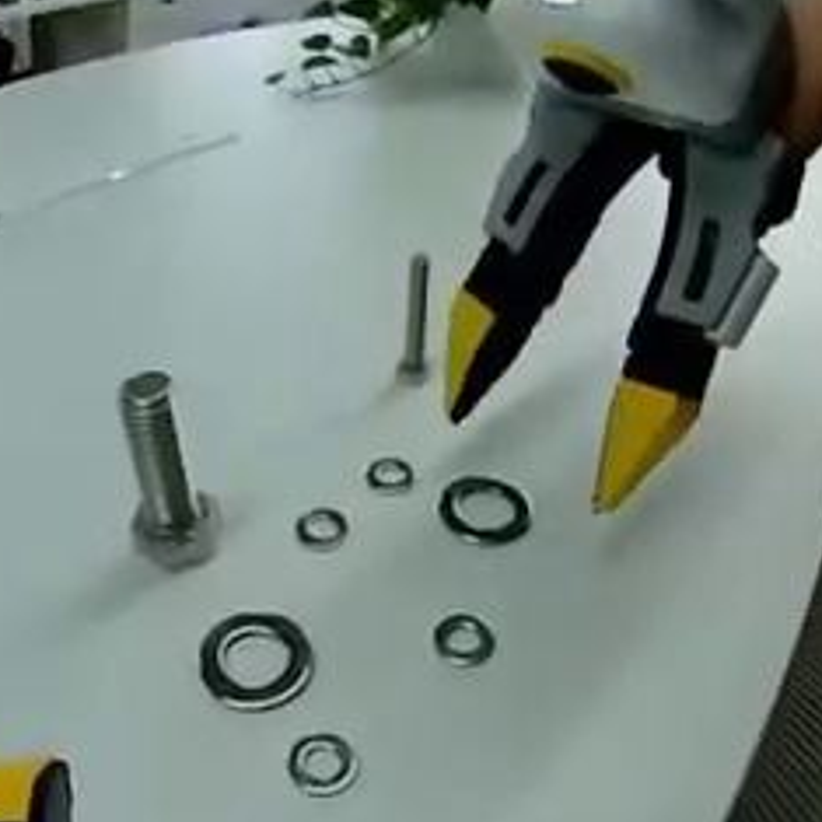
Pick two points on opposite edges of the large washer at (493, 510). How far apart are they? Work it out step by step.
Real size ≈ 3.5 cm
Opposite edges: (438, 510), (529, 510)
Size in the image = 529 - 438 = 91 px
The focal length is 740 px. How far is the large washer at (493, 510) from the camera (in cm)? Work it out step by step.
Distance = focal length * real size / size in the image = 740 * 3.5 / 91 = 28.5 cm
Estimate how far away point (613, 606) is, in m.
0.251
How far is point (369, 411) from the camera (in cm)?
32.6
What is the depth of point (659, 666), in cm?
23.2
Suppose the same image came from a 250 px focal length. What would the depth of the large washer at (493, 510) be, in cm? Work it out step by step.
Distance = focal length * real size / size in the image = 250 * 3.5 / 91 = 9.6 cm
